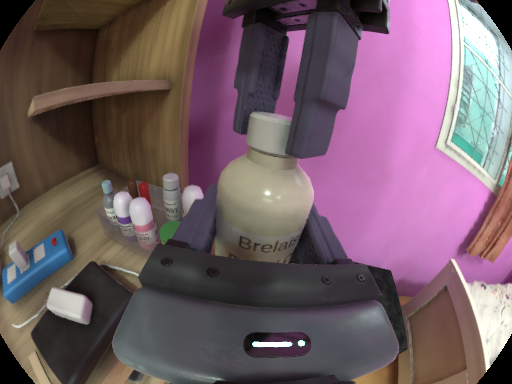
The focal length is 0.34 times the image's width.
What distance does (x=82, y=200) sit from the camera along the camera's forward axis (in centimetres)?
30.8

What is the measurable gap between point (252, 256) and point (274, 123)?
80 mm

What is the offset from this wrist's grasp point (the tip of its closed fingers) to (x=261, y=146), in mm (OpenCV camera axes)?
(0, -35, -63)

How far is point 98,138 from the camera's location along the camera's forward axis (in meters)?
0.42

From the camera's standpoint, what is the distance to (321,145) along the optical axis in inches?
3.31

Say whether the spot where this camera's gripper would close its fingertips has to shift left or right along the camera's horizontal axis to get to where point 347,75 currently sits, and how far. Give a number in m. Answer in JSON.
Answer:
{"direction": "right", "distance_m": 0.042}

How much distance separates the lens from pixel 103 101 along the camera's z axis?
0.34 m

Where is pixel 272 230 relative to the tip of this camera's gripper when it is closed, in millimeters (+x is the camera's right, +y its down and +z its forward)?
(6, 11, -56)

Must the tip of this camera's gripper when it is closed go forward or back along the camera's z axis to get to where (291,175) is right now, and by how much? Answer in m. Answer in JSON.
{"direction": "back", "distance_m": 0.056}

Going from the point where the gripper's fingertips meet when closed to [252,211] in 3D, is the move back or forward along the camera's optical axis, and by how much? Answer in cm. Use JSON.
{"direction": "back", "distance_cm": 6.1}

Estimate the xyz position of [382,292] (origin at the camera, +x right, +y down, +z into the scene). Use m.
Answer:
(0.555, 0.441, 0.544)

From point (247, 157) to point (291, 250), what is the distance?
7.1 cm

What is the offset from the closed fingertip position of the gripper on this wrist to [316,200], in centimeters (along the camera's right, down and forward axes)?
(26.6, 2.7, 60.1)

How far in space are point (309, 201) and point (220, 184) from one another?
0.06 meters

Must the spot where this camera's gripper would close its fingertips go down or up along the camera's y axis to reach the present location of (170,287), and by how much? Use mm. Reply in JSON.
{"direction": "down", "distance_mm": 20}

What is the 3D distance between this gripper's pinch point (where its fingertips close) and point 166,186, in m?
0.19

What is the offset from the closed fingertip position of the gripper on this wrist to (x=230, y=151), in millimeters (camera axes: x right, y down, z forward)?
(-119, -195, 629)

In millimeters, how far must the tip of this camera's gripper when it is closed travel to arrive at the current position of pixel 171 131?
273

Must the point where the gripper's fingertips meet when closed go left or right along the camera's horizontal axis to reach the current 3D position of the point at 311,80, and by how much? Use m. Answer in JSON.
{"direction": "right", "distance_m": 0.020}

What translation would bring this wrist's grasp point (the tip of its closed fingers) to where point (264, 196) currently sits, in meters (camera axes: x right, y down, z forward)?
(0.001, -0.009, -0.063)
